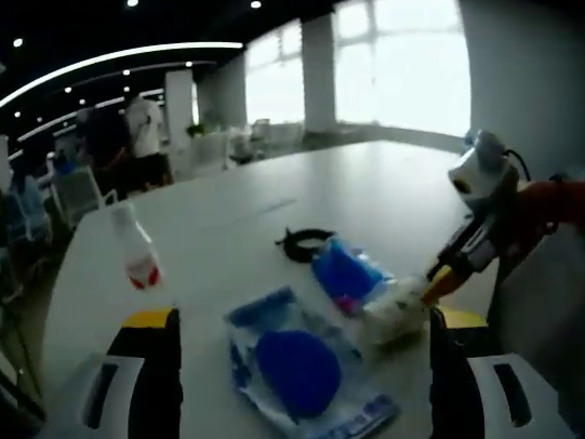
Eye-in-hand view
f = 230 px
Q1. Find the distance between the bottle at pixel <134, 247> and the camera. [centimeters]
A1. I'd say 23.6 cm.

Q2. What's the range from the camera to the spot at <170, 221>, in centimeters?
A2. About 59.4 cm.

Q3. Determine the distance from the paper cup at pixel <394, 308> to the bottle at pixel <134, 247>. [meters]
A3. Around 0.316 m, point to point.

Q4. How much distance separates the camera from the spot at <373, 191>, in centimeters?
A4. Roughly 71.1 cm.

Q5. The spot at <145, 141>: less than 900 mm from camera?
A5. No.

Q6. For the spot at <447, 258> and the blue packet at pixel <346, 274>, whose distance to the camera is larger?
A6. The blue packet at pixel <346, 274> is further away.

